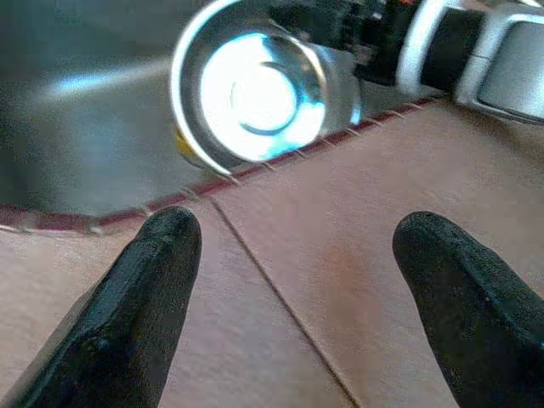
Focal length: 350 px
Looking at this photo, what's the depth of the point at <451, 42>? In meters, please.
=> Approximately 0.201 m.
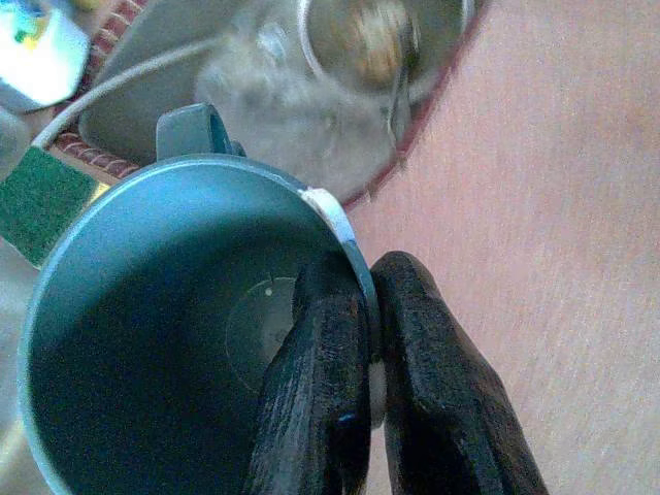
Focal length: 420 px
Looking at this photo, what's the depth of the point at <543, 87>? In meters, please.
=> Approximately 0.202 m.
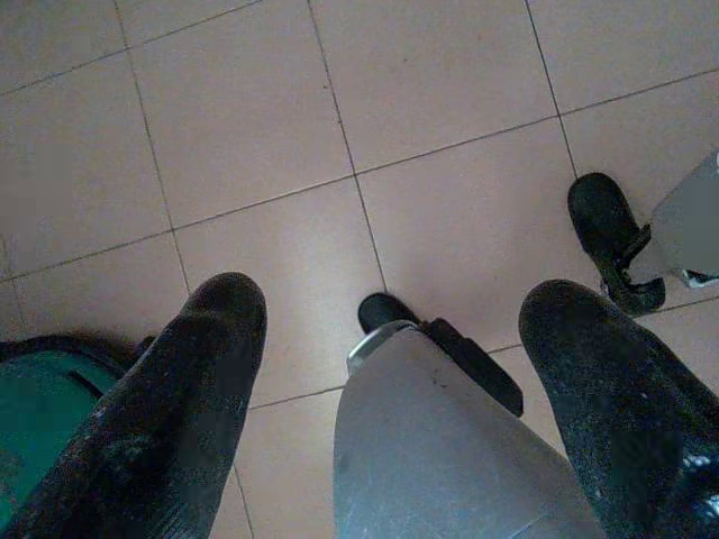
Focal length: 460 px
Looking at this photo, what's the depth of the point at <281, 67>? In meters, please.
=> Approximately 0.648 m.
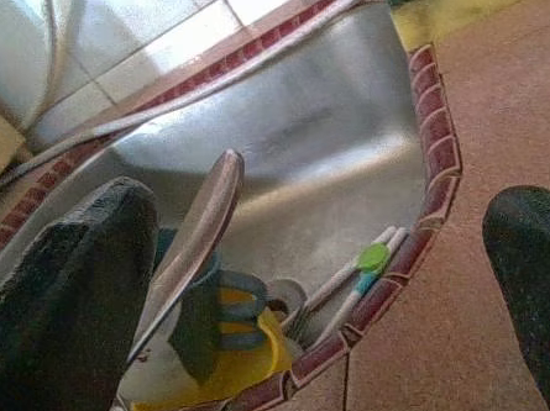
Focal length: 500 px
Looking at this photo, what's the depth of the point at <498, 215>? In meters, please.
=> Approximately 0.093 m.
